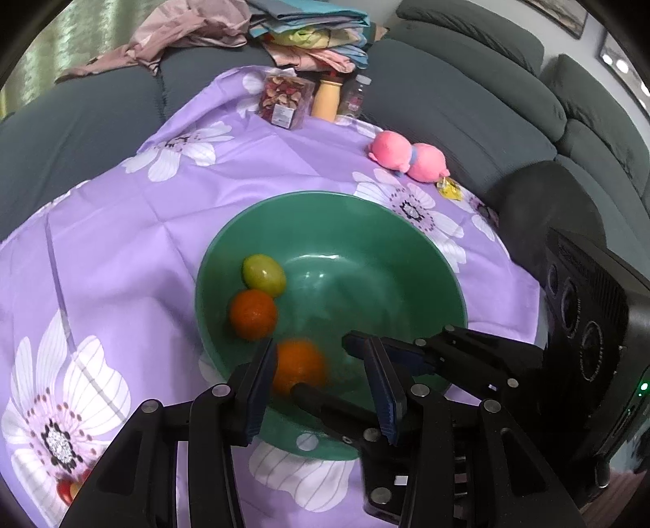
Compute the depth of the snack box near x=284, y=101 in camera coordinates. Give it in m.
0.420

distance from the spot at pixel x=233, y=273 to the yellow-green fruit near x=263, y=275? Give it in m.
0.027

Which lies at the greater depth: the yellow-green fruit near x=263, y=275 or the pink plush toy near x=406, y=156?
pink plush toy

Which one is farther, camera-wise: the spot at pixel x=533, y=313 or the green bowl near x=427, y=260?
spot at pixel x=533, y=313

